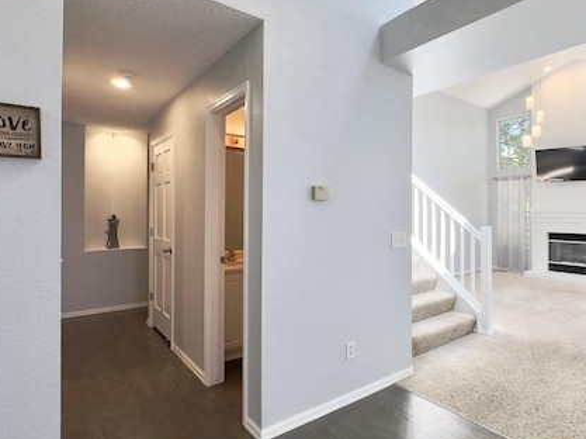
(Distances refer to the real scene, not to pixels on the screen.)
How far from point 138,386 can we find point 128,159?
3.36 meters

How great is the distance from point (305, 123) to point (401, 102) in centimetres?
89

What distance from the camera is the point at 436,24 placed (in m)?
2.23

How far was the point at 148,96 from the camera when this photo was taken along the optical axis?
3.76 m

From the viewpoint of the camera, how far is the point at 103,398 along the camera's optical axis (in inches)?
116

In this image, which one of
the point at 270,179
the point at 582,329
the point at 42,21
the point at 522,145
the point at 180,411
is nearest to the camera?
the point at 42,21

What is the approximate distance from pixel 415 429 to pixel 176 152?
9.92 feet

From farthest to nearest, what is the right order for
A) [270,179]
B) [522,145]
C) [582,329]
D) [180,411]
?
[522,145] → [582,329] → [180,411] → [270,179]

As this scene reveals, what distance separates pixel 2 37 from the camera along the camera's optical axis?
5.37 feet

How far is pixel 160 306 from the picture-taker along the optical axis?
4413 mm

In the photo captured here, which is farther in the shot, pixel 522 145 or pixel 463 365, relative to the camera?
pixel 522 145

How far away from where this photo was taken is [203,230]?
3.14 m

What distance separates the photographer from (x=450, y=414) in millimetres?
2375

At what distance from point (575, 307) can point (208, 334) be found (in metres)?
4.66

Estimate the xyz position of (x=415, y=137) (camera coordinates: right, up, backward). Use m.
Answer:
(2.29, 1.52, -6.78)

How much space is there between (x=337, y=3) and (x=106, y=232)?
435cm

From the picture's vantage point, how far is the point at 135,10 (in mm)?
2210

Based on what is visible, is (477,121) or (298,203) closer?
(298,203)

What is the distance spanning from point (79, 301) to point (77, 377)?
2.08m

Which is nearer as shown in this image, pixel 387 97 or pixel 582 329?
pixel 387 97

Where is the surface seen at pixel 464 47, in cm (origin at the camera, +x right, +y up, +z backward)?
(112, 112, -232)

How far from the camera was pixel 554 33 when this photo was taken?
2031 millimetres

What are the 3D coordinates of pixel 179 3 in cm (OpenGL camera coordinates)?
(-58, 114, -211)
